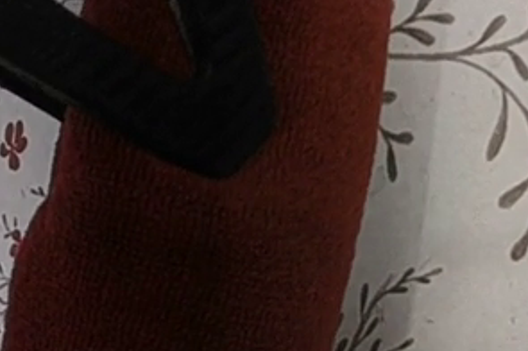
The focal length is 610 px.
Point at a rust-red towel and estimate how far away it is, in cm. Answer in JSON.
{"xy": [176, 298], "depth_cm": 9.1}
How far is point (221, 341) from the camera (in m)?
0.093
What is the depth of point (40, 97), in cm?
10.8
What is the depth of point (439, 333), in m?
0.115
